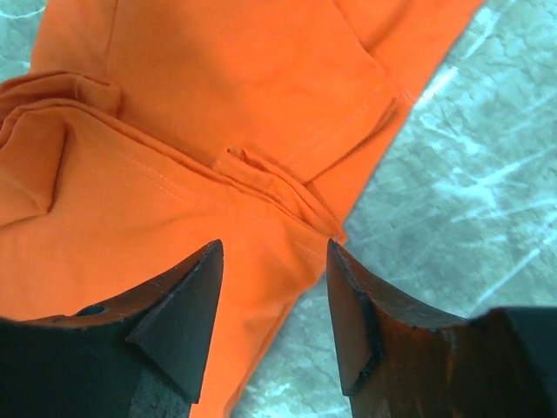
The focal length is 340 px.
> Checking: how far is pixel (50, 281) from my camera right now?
I'd say 22.2 cm.
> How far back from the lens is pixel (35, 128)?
It's about 19.2 cm away.
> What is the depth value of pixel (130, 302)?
About 8.2 cm from the camera.
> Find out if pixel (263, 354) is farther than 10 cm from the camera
Yes.
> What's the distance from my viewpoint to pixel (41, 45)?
About 21.3 cm from the camera.
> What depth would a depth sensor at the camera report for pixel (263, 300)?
Around 19.5 cm.
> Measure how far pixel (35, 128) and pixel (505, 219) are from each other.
Just about 27.3 cm.
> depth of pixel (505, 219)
About 19.5 cm from the camera.
